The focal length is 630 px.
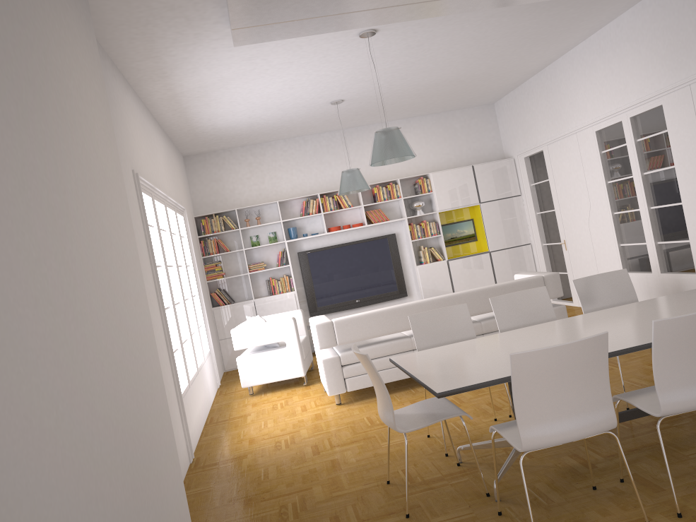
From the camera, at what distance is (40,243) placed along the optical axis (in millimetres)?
2201

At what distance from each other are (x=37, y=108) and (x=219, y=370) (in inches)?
281

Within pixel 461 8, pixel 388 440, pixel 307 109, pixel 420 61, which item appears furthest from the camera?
pixel 307 109

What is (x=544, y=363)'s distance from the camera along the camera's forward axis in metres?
2.79

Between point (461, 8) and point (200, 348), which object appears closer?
point (461, 8)

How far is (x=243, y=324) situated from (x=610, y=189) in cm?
496

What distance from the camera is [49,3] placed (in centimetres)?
293

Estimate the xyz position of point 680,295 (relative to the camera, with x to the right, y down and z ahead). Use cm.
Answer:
(240, 25, 451)

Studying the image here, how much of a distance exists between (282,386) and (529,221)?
16.6 ft

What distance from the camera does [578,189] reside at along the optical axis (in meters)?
8.66

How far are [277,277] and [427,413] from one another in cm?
673

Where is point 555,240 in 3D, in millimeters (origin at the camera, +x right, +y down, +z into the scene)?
(3458, -342, 10404)

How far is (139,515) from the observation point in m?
2.80

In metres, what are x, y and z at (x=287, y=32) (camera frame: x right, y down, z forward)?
(-0.49, -1.84, 5.00)

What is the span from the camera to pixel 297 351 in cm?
749

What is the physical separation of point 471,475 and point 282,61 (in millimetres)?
4328

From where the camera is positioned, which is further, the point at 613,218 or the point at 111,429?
the point at 613,218

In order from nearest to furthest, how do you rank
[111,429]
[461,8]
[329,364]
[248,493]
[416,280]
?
[111,429], [248,493], [461,8], [329,364], [416,280]

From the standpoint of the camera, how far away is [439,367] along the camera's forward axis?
12.2ft

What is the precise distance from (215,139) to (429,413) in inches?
264

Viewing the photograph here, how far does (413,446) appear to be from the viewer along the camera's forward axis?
15.2 ft

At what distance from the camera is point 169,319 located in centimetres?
599

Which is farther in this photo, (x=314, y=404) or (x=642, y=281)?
(x=642, y=281)
